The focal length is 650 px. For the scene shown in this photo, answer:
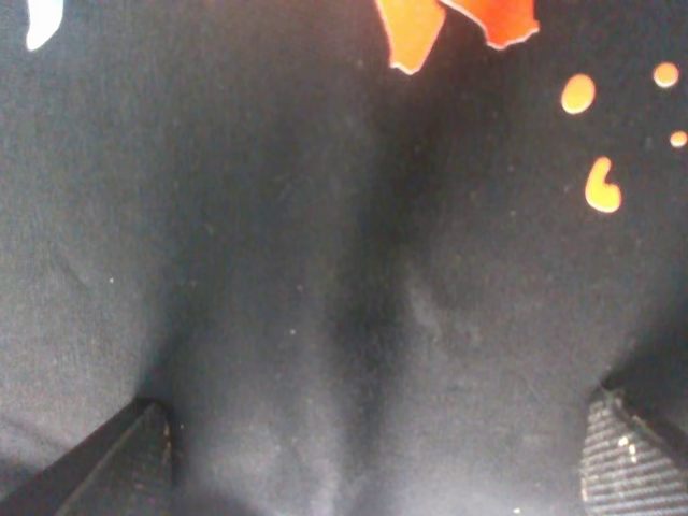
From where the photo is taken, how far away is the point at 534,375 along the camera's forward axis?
0.389 ft

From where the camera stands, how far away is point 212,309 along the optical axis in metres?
0.115

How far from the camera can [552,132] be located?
0.101 metres

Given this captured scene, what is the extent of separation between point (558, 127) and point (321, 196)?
0.038 metres

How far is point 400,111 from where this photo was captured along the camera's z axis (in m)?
0.100

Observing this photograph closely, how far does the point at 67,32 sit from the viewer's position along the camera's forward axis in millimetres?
97

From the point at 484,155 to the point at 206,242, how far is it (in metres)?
0.048

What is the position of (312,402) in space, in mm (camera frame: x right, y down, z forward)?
(-6, 27, 121)

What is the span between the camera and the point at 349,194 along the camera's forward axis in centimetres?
10.6

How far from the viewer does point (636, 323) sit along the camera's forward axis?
0.114 meters

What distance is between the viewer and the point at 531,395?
0.120 meters

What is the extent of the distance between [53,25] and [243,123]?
0.031 m

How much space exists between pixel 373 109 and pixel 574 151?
32mm

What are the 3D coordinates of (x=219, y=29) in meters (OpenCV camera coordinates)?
(-0.018, -0.033, 0.096)

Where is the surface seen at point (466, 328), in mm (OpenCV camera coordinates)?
(22, 13, 115)

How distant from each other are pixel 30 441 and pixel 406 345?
7.4 centimetres

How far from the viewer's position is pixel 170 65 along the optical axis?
0.099 metres

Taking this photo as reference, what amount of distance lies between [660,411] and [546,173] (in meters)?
0.051
